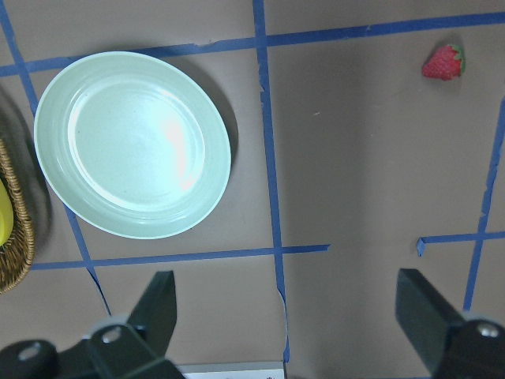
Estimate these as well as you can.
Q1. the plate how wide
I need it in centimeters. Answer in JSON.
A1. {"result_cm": 19.5}

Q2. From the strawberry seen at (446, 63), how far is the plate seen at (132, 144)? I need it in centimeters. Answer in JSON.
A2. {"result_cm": 31.0}

